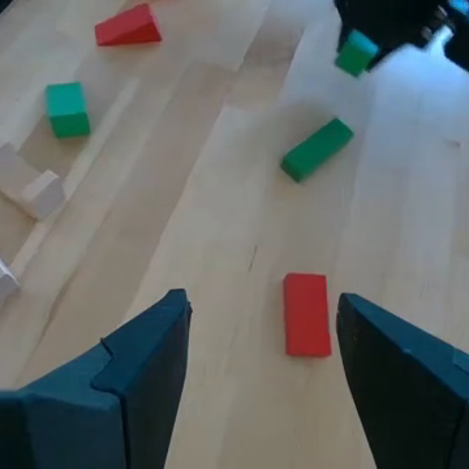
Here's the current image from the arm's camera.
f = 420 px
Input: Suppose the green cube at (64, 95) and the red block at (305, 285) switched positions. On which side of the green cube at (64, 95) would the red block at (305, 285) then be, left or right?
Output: left
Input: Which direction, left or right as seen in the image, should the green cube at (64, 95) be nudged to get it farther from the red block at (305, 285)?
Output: left
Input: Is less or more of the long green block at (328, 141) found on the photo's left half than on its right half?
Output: less
